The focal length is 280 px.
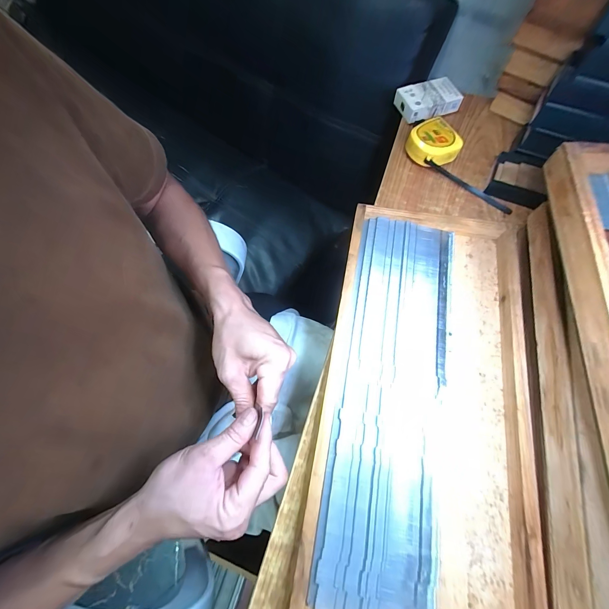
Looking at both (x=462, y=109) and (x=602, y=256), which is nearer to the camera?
(x=602, y=256)

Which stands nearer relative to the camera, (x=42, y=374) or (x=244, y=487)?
(x=42, y=374)

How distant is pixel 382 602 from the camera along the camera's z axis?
0.785ft

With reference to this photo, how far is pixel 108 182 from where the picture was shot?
234 millimetres

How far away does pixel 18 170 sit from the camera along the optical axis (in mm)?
172

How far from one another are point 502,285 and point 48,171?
1.428 ft

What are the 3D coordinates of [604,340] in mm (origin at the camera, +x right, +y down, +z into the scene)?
(214, 26, 201)

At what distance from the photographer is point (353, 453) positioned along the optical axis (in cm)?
27.9

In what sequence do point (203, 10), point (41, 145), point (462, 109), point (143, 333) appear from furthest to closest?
1. point (203, 10)
2. point (462, 109)
3. point (143, 333)
4. point (41, 145)

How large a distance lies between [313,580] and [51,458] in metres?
0.23

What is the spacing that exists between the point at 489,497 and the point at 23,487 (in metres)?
0.37

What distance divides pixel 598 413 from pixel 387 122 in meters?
0.67

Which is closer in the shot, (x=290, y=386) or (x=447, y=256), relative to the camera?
(x=447, y=256)

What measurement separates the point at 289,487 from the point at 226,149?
3.834 ft

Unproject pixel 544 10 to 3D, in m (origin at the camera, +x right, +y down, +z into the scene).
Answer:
(0.285, -0.350, 0.335)

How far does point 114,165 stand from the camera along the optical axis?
26.1 centimetres

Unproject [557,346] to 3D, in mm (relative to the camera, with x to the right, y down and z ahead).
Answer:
(237, 40, 263)

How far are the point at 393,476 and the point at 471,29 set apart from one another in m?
0.80

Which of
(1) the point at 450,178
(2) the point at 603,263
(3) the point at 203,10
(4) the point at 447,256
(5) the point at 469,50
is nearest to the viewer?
(2) the point at 603,263

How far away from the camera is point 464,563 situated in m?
0.25

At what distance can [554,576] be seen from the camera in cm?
22.4

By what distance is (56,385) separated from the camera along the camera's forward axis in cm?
19.6

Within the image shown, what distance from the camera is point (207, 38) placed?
3.131 ft
